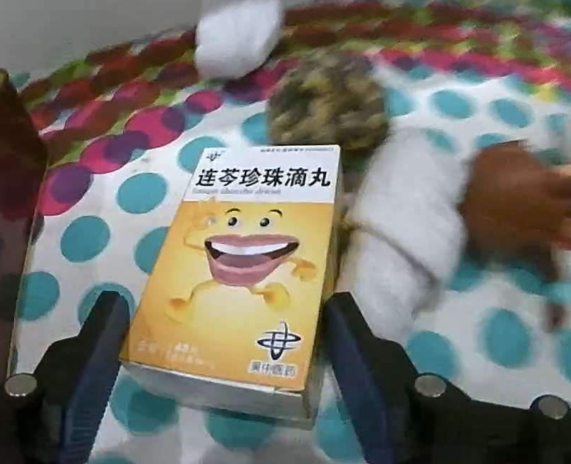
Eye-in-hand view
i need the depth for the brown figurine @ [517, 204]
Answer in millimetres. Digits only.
138

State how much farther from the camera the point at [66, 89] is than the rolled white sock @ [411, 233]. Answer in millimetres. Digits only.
116

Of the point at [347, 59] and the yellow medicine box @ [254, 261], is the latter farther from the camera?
no

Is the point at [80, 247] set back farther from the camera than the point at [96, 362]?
yes

